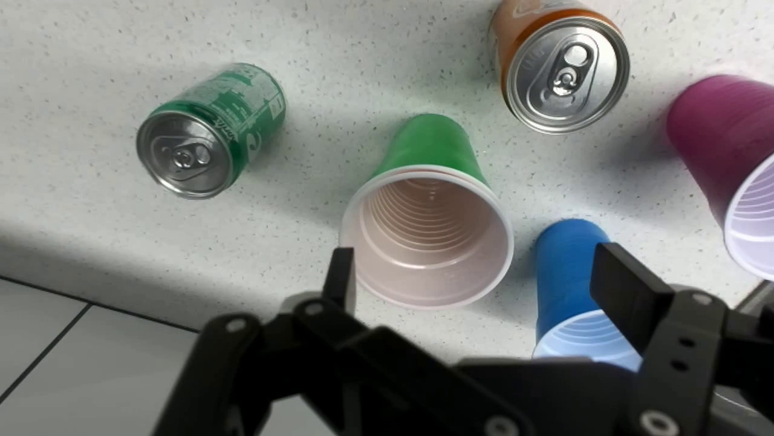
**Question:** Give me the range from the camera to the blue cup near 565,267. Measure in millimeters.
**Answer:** 320 mm

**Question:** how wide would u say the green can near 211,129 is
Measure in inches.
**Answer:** 2.3 in

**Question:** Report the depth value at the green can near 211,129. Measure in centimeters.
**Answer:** 24.2 cm

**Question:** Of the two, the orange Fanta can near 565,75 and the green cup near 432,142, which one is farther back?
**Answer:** The green cup

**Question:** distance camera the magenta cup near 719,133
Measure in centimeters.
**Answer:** 24.0 cm

